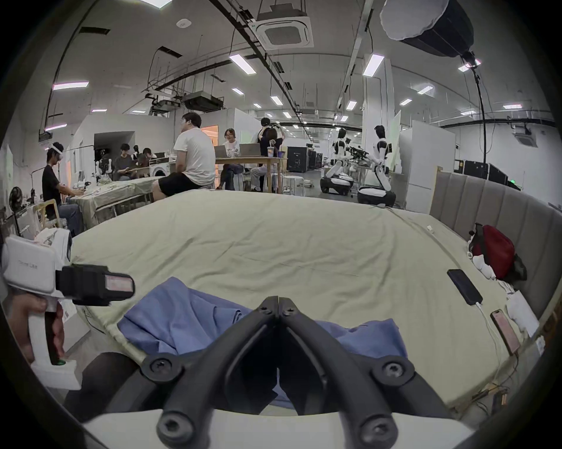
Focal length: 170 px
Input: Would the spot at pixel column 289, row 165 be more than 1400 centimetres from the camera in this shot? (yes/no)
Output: No.
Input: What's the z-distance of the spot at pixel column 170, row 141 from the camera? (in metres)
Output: 5.963 metres.
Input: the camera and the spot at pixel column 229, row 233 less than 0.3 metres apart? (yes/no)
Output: No.
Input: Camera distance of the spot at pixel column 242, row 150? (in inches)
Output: 86.7 inches.
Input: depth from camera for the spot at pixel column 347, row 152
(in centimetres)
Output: 332.9 centimetres.
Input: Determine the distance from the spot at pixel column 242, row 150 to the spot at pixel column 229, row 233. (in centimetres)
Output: 199.3 centimetres.
